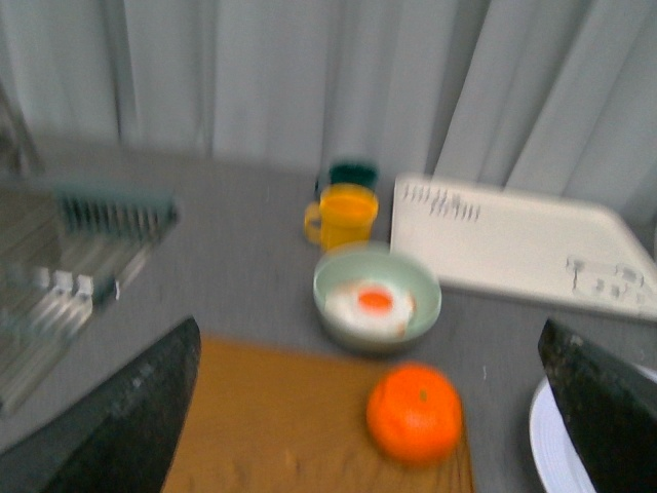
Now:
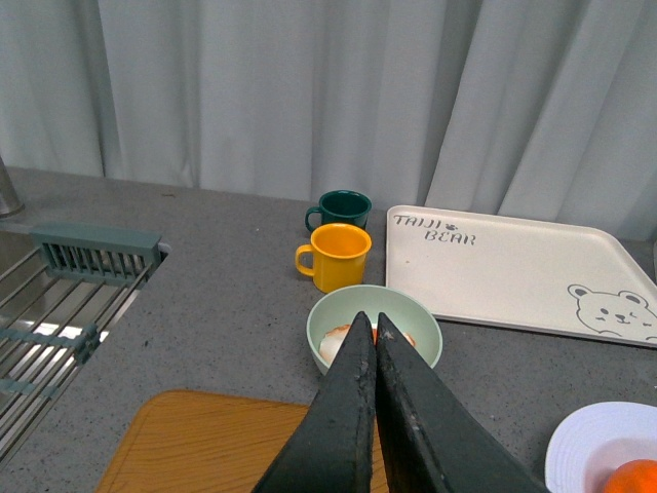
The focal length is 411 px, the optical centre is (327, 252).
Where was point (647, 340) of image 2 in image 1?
[639, 312]
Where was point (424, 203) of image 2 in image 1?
[431, 176]
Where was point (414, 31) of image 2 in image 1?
[429, 0]
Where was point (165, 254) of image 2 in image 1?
[179, 215]
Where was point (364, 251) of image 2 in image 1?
[371, 218]
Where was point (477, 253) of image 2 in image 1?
[481, 224]
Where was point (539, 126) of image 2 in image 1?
[549, 101]
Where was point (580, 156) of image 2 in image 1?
[588, 133]
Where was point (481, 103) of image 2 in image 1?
[493, 75]
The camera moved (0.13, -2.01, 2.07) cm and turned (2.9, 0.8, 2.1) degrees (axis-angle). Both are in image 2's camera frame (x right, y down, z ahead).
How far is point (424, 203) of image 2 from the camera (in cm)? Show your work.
Match in image 1: (431, 176)
Lens distortion: small
Without the rotation = (431, 176) rotated by (-2.9, -0.8, -2.1) degrees = (422, 194)
Disparity in y = 194 - 203 = -9 px, too small to triangulate
Estimated depth ≈ 73.0 cm
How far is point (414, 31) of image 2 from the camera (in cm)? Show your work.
Match in image 1: (429, 0)
Lens distortion: small
Without the rotation = (429, 0) rotated by (-2.9, -0.8, -2.1) degrees = (411, 25)
Disparity in y = 25 - 31 = -6 px, too small to triangulate
Estimated depth ≈ 56.2 cm
